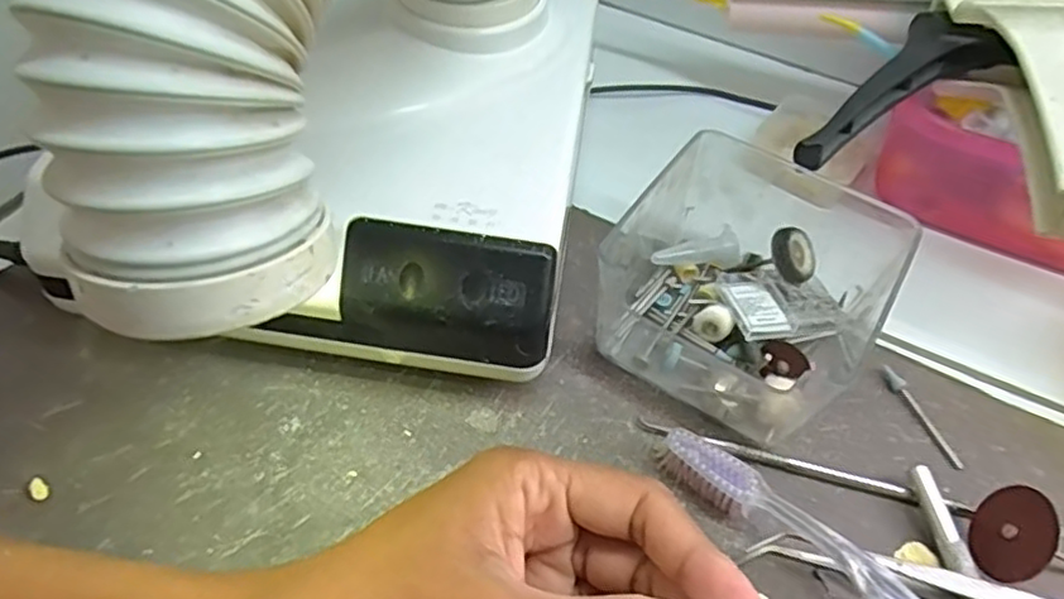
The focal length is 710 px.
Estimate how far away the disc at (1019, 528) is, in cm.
24.5
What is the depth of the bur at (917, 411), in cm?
28.7
